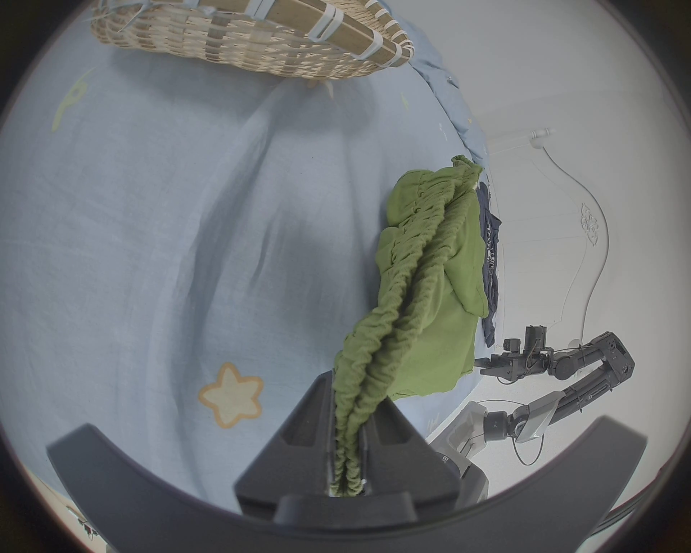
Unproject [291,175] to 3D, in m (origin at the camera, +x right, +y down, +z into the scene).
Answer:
(-0.035, -0.067, 0.111)

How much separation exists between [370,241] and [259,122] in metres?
0.124

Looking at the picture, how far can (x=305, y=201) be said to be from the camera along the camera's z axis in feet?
0.388

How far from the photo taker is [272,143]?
101 millimetres

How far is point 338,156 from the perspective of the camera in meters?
0.138

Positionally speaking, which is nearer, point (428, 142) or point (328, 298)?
point (328, 298)

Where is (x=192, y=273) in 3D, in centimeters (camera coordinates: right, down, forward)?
(-7.3, -0.2, 7.4)

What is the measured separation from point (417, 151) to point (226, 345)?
329 millimetres

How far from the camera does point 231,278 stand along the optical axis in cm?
8.8

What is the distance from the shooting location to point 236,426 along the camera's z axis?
79 millimetres

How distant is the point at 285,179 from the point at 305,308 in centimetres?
8.4

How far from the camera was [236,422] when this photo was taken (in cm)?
8.0

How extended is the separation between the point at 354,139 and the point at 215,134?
12.2 cm

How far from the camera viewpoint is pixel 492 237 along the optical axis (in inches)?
27.00

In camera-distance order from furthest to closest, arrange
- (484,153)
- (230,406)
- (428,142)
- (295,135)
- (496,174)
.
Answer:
(496,174) > (484,153) > (428,142) > (295,135) > (230,406)

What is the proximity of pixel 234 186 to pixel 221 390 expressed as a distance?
0.110m

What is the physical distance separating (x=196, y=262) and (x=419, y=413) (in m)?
0.295

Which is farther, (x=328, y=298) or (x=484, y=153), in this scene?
(x=484, y=153)

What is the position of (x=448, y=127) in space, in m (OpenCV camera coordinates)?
(0.323, -0.468, 0.440)

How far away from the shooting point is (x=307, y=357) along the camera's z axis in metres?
0.114

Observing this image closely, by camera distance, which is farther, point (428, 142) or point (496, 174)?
point (496, 174)

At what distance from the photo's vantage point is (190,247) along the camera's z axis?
0.242ft

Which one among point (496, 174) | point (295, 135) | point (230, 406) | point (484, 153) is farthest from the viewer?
point (496, 174)
